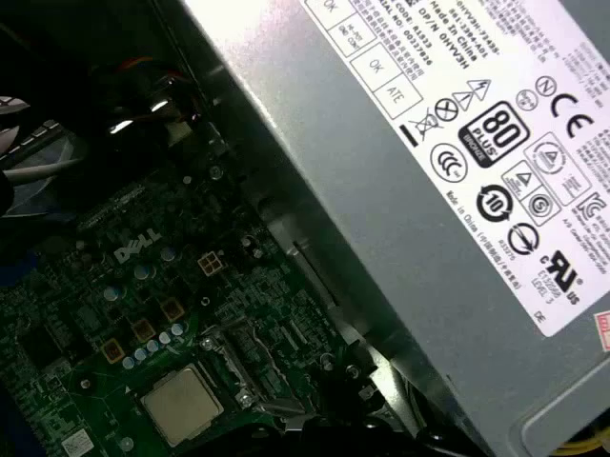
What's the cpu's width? 33 mm.
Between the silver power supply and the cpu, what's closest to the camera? The silver power supply.
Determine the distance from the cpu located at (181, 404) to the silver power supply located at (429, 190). 179 mm.
